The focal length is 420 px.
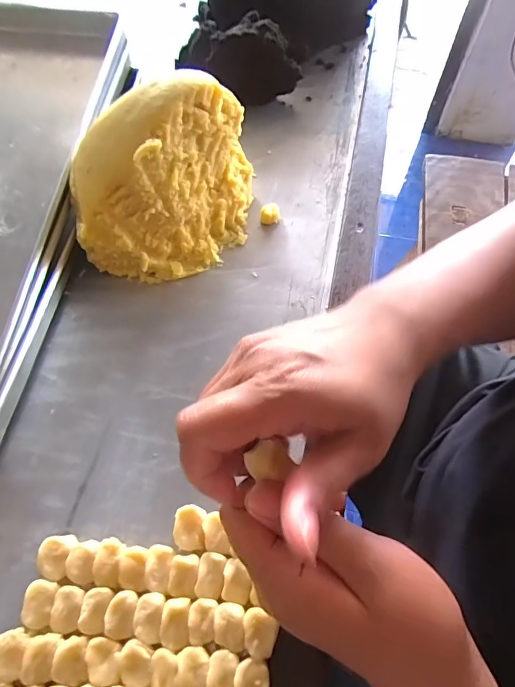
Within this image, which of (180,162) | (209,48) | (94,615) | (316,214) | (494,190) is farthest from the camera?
(494,190)

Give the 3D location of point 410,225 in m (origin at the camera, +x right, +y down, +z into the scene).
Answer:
(0.528, -0.406, 1.440)

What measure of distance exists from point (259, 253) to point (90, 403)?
0.21 meters

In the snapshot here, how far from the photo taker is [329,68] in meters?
0.58

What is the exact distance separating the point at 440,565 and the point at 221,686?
0.509 ft

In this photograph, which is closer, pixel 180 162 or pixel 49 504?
pixel 49 504

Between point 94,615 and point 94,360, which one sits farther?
point 94,360

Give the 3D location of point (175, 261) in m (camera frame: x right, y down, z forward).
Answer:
(-0.081, -0.081, 0.411)

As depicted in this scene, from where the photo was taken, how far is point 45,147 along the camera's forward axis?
16.96 inches

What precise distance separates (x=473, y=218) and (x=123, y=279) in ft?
2.24

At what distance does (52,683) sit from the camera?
0.779 ft

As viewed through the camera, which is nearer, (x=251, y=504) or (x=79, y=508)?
(x=251, y=504)

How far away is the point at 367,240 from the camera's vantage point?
1.377ft

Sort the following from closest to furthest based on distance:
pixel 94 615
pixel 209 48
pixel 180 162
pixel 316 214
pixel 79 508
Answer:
pixel 94 615, pixel 79 508, pixel 180 162, pixel 316 214, pixel 209 48

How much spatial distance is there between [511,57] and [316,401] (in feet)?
5.89

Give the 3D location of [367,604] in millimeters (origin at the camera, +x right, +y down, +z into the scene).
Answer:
(45, 107, 171)

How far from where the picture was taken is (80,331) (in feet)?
1.24

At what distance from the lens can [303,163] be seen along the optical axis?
19.20 inches

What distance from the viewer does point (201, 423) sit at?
173mm

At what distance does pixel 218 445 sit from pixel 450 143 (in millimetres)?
1942

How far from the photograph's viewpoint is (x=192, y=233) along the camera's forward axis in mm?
408

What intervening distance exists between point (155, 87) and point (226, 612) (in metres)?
0.38

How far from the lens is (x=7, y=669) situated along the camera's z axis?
0.24 m
